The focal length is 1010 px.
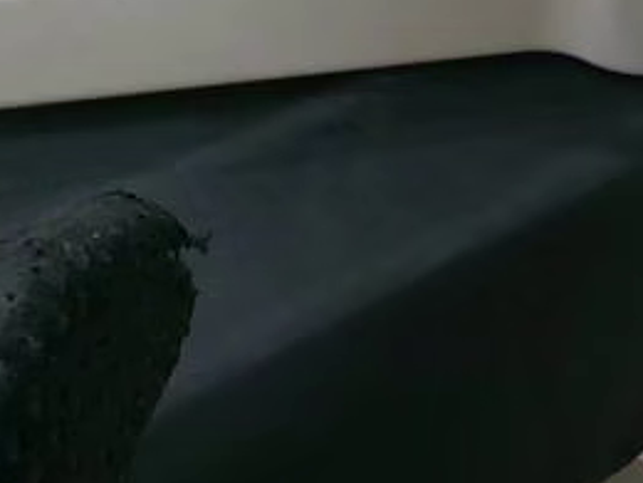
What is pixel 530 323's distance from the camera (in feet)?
0.80

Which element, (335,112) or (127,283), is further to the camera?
(335,112)

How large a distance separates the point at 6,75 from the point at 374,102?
0.302 feet

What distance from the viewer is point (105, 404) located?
0.08 meters

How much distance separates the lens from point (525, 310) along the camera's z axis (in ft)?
0.79

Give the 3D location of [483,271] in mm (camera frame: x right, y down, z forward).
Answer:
(37, 7, 229)

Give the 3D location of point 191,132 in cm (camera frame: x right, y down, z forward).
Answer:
(-3.2, -2.8, 25.7)

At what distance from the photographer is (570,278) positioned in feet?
0.80

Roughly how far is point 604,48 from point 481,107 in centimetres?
3.7

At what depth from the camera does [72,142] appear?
25.5 cm

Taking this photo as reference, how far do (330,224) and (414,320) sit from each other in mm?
30

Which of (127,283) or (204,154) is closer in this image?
(127,283)

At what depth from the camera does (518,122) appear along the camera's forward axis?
0.843 ft

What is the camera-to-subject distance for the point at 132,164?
0.25 m

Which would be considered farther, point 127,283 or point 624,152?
point 624,152

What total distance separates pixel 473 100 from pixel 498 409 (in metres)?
0.08

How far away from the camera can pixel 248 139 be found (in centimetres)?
25.5

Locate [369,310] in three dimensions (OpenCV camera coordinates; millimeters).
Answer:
(11, 15, 218)

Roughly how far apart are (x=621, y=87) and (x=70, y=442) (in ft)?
0.72

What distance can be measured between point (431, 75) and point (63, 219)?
0.638 feet

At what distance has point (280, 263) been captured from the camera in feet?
0.74
